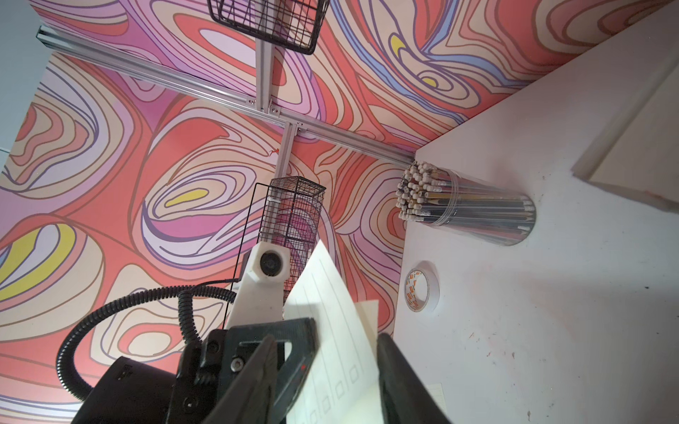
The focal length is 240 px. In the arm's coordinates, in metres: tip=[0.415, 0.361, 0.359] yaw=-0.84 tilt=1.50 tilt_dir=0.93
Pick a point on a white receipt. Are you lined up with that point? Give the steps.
White receipt: pixel (343, 373)
Where the gripper would land, going straight down: (357, 352)
Error right in the picture ≈ -0.011 m
Error up in the picture ≈ -0.003 m
Picture right, in the arm's axes = (cos(yaw), sin(yaw)) = (cos(-0.84), sin(-0.84)) = (0.667, -0.745)
Picture up, in the arm's axes = (-sin(yaw), cos(yaw)) = (0.745, 0.667)
Move = error right · picture right + error up · picture up = -0.011 · (0.667, -0.745) + (-0.003) · (0.745, 0.667) = (-0.010, 0.006) m
Goal = tip + move = (0.415, 0.361) + (-0.010, 0.006) = (0.405, 0.367) m
Distance to move = √((-0.010)² + 0.006²) = 0.012 m
Lined up (within 0.02 m)? 0.012 < 0.02, so yes
